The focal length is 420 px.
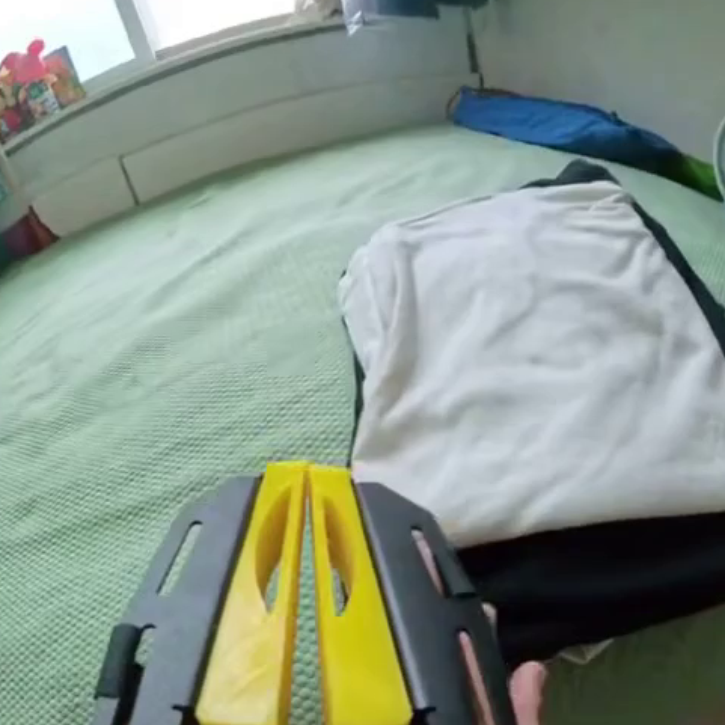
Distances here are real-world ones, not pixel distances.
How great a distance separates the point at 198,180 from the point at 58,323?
3.151 ft

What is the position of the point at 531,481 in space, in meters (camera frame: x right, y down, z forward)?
(0.076, 0.049, 0.175)

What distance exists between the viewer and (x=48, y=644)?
20.3 cm

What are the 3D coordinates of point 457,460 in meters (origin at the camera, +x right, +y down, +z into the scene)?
(0.047, 0.046, 0.199)

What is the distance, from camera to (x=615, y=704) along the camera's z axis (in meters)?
0.158

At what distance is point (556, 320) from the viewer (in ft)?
0.811

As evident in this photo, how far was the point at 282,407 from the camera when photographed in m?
0.348

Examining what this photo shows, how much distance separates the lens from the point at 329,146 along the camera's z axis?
1389mm

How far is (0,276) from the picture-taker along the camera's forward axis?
4.178 ft

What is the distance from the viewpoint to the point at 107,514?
30.3 cm

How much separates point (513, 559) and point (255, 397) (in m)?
0.263

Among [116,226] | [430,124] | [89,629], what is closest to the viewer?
[89,629]

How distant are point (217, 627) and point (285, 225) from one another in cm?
77.4

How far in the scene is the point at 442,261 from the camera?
0.309 meters

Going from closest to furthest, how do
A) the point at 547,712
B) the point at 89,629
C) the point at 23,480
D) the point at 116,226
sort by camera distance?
the point at 547,712 < the point at 89,629 < the point at 23,480 < the point at 116,226

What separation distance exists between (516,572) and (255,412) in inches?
9.90

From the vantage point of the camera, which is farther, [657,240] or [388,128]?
[388,128]

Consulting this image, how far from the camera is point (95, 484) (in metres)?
0.331

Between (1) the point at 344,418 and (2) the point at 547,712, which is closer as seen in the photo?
(2) the point at 547,712

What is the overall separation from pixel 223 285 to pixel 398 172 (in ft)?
1.819

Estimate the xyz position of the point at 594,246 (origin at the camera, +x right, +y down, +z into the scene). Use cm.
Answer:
(16.6, -9.2, 28.7)

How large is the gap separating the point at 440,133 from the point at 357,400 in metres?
1.268

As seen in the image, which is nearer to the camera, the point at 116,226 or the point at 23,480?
the point at 23,480
